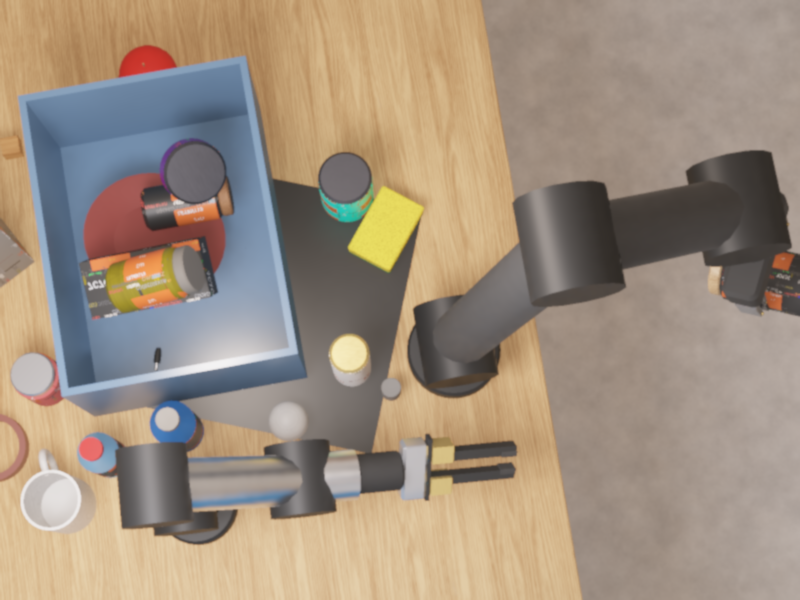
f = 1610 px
<question>Please tell me the depth of the sponge at [386, 229] as seen from the camera. (Unit: feet)</question>
<answer>7.4 ft.</answer>
<question>how far away is the surface at [527, 329] from the camera in this shot
(Unit: feet)</question>
<answer>7.4 ft.</answer>
<question>Depth check: is the surface at [539, 222] in front of the jar at [37, 378] from the camera's point of view? Return a boolean.</question>
<answer>True</answer>
